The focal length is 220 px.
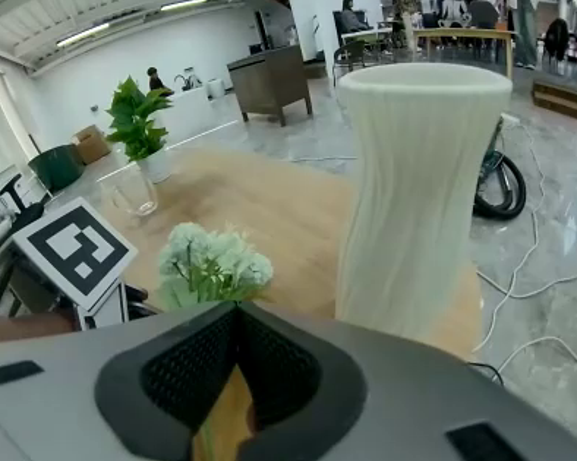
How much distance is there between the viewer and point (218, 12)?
147.07 inches

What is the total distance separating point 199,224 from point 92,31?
5927mm

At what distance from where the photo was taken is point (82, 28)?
214.1cm

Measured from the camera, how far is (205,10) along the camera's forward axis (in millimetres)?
3561

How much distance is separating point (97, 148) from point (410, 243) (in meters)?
5.064

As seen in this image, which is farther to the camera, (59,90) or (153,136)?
(59,90)

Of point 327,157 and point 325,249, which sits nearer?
point 325,249

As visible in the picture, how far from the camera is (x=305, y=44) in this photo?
4.076 metres

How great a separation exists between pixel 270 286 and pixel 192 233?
13.2cm

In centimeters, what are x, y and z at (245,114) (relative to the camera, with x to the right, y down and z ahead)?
(-51.5, -148.2, 255.9)

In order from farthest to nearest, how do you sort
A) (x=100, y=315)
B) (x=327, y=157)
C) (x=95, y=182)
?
(x=95, y=182) > (x=327, y=157) > (x=100, y=315)

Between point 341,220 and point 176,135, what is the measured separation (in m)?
3.173

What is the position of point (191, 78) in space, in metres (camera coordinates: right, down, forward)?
(-2.272, -3.736, 4.280)

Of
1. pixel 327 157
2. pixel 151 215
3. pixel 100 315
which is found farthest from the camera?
pixel 327 157

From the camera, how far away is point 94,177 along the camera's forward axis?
2.545 metres

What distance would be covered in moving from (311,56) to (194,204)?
5453 millimetres

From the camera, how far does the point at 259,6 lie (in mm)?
4126

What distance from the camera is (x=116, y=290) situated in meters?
0.114

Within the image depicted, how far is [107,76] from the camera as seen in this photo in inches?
128.23

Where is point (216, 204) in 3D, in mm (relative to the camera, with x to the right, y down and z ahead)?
(-161, -57, 475)

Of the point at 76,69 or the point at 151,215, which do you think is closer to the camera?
the point at 151,215

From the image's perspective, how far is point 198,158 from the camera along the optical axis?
2.279 feet

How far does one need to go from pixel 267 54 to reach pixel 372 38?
233.2cm
